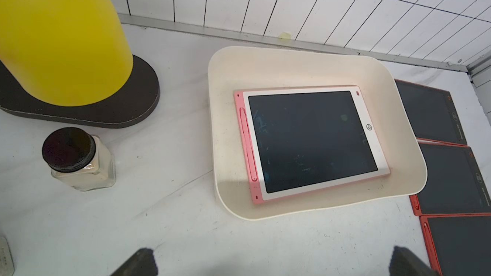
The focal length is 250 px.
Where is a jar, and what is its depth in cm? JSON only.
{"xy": [79, 158], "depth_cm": 25.5}
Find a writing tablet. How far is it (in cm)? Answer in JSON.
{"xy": [470, 251], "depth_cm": 47.7}
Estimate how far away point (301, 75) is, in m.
0.495
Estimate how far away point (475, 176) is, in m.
0.562
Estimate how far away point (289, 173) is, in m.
0.413
